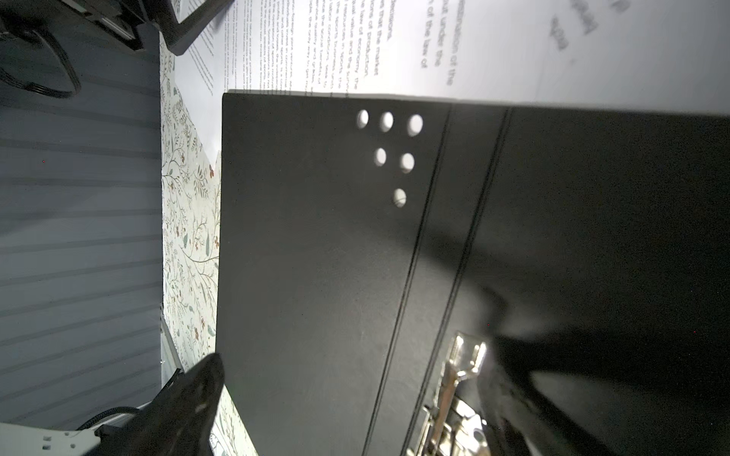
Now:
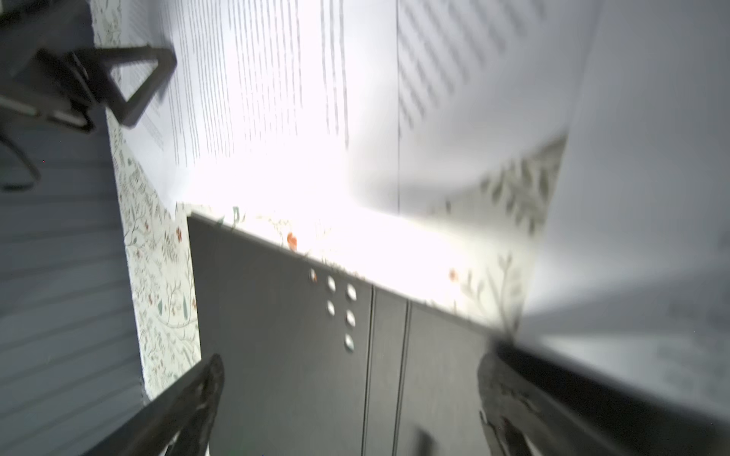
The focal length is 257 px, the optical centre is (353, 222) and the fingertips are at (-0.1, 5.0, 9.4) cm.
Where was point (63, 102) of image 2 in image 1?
[112, 7]
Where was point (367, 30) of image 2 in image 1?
out of view
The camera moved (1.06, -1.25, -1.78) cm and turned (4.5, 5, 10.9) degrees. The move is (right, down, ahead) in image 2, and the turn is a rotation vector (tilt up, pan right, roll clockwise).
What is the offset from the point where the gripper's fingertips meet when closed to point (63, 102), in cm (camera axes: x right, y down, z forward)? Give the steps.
In image 1: (112, 7)
Lens distortion: small, but non-square pixels can throw off triangulation
Depth by eye ≈ 18.7 cm
Right of the camera ≈ -21.2 cm
Down from the camera ≈ -8.3 cm
Offset = (right, down, depth) − fingertips = (-21.2, -8.3, 18.7) − (-0.1, 5.0, 9.4) = (-21.1, -13.3, 9.3) cm
Would the fingertips close on that exact spot? no
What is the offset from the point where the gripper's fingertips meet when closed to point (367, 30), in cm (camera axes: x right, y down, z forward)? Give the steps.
In image 1: out of view, so can't triangulate
Depth by eye ≈ 11.7 cm
Right of the camera ≈ 0.6 cm
Down from the camera ≈ -8.2 cm
Offset = (right, down, depth) − fingertips = (0.6, -8.2, 11.7) − (-0.1, 5.0, 9.4) = (0.7, -13.2, 2.3) cm
Would the fingertips close on that exact spot? no
